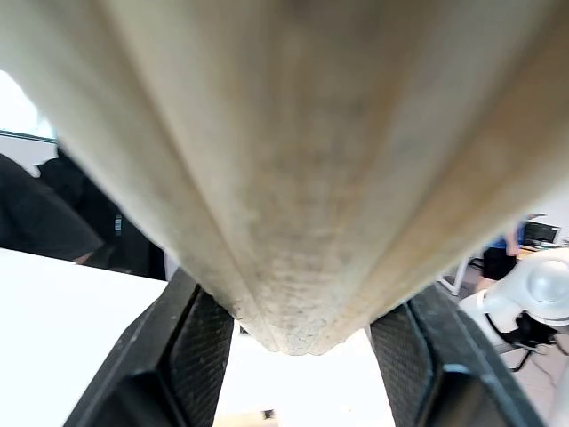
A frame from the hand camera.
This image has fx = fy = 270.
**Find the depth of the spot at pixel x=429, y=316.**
6.2 cm

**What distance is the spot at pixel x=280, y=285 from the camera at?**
6.7 cm

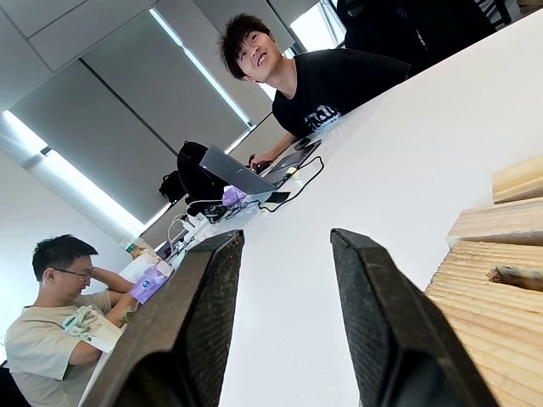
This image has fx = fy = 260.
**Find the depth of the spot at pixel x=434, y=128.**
40.5 cm

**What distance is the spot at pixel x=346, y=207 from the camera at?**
41.1 cm

